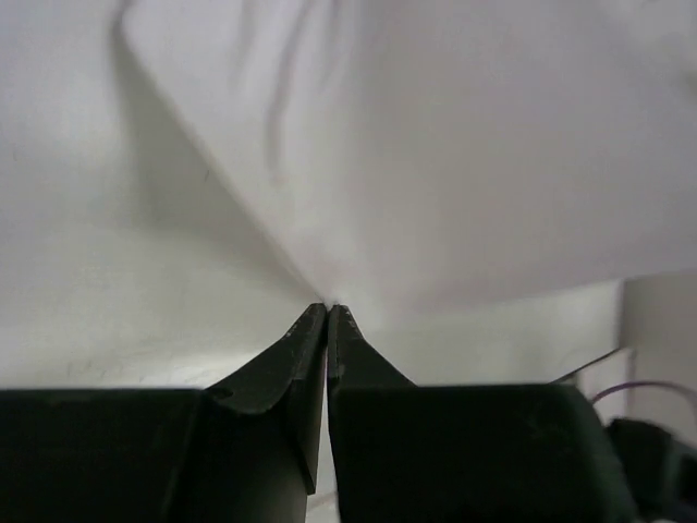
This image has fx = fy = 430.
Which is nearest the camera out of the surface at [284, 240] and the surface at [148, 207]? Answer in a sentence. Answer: The surface at [148, 207] is closer.
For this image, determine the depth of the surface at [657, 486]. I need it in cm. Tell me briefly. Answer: 37.6 cm from the camera.
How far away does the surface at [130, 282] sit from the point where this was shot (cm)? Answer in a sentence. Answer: It's 21.4 cm away.
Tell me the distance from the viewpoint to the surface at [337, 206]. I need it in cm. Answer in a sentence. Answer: Its depth is about 29.6 cm.
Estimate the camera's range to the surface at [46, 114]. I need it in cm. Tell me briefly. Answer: Roughly 18.8 cm from the viewpoint.
